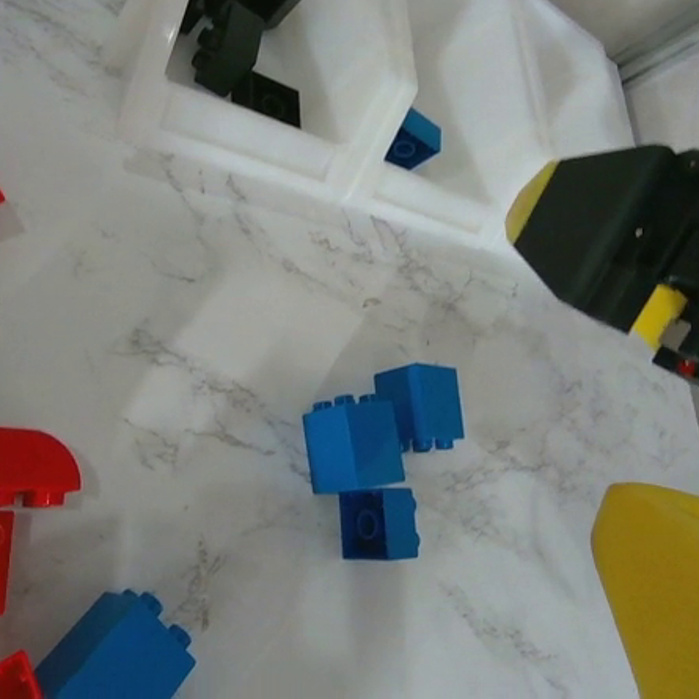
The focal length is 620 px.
Left or right of the gripper: the blue lego at (117, 652)? Reply in plain English.

Pretty sure it's left.

The oblong red lego at (5, 462), relative to the gripper: left side or right side? Reply in plain English.

left

In the gripper's camera frame: up or down to point at the blue lego at (117, 652)? Reply in plain English.

Should be down.

